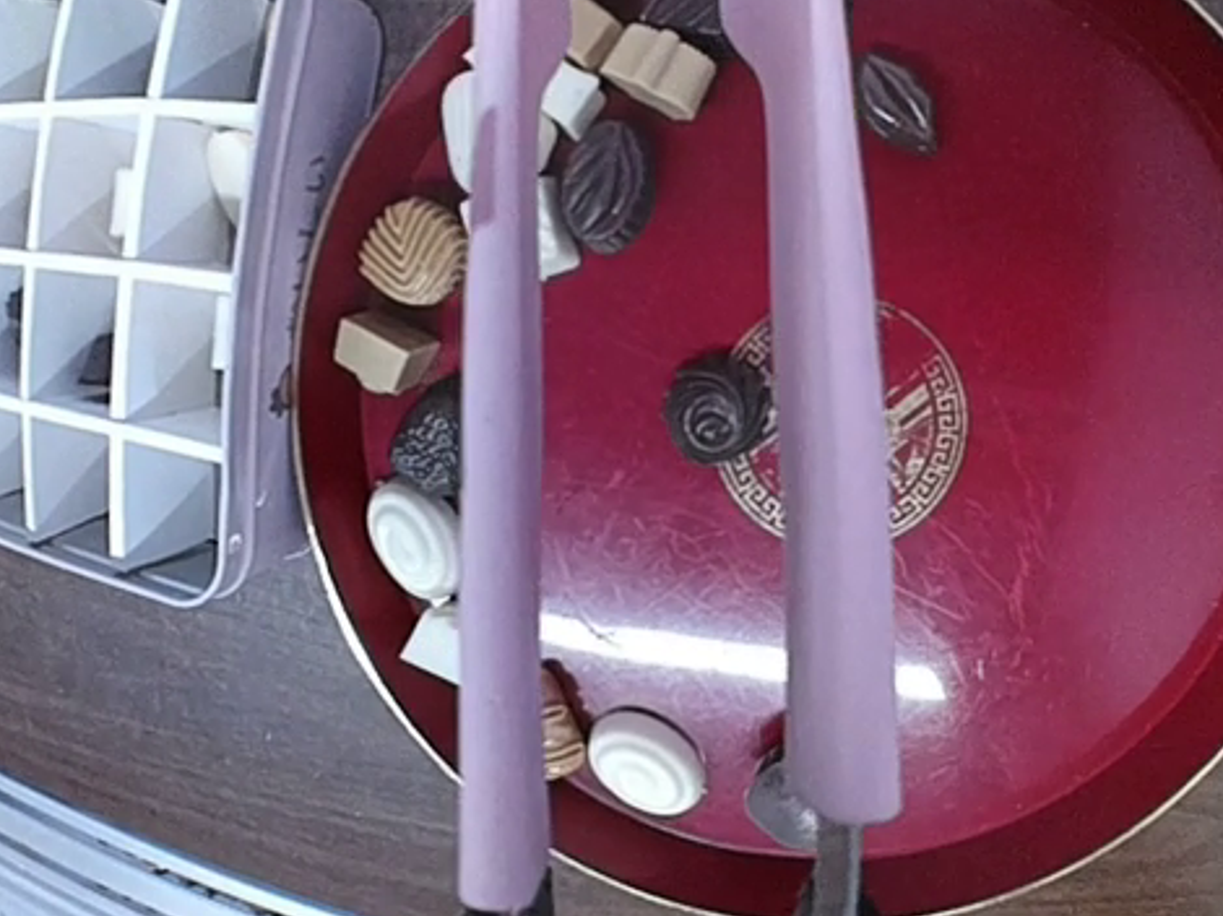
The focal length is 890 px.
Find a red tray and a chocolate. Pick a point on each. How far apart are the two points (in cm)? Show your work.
Red tray: at (1122, 352), depth: about 22.3 cm
Chocolate: at (716, 407), depth: about 22.4 cm
Gap in the image plane: about 11.6 cm
Depth gap = 22.4 - 22.3 = 0.1 cm
Total distance = sqrt(gap in the image plane^2 + depth gap^2) = sqrt(11.6^2 + 0.1^2) = 11.6 cm
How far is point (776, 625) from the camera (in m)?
0.247
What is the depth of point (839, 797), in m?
0.066
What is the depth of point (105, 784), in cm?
30.5
